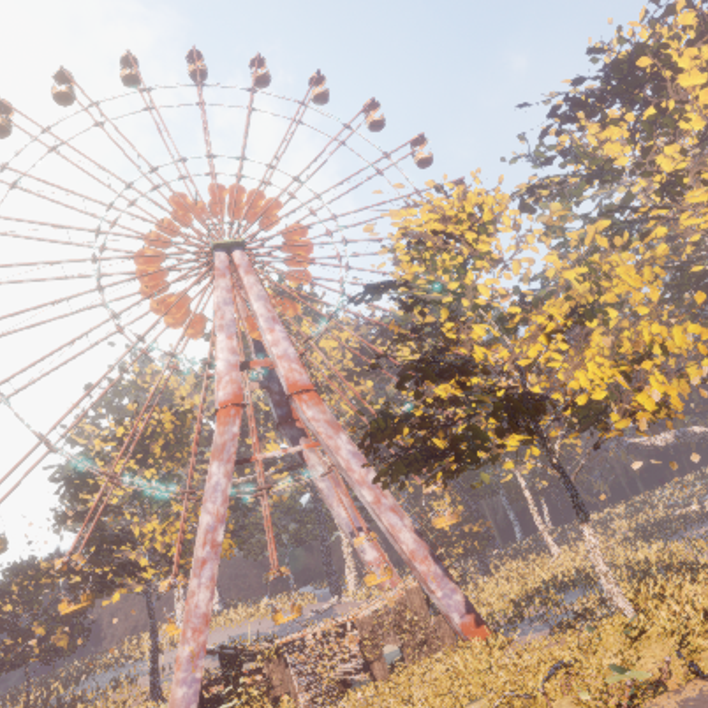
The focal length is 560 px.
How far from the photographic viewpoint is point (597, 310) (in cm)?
2102

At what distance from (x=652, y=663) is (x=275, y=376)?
2644 centimetres

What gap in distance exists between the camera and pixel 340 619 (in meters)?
31.1

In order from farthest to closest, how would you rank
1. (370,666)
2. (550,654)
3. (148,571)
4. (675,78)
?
(148,571) → (675,78) → (370,666) → (550,654)

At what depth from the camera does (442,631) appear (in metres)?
31.3

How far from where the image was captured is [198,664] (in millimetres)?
25909

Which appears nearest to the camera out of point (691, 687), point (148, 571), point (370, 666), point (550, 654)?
point (691, 687)

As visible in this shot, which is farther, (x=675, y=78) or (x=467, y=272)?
(x=675, y=78)

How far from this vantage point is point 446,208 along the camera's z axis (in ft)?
77.2

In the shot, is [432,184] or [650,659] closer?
[650,659]

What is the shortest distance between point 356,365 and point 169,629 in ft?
122

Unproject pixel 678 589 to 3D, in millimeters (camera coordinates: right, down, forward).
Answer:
(13288, 9535, 24601)

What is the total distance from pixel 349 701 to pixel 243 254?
85.3 ft

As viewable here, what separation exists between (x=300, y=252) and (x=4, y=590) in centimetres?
3393

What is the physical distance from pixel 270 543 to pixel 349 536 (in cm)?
591

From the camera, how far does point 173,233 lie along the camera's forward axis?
40.7 m

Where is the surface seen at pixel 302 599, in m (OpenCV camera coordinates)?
(-7.02, 31.84, 76.38)

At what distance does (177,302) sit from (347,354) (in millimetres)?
38943

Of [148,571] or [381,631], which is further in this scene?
[148,571]

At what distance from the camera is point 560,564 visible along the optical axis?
51.4 metres

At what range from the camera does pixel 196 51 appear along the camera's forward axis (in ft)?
152

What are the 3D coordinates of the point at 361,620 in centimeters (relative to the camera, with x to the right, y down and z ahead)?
(32, 1377, 3062)

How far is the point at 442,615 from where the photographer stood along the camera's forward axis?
31680 mm
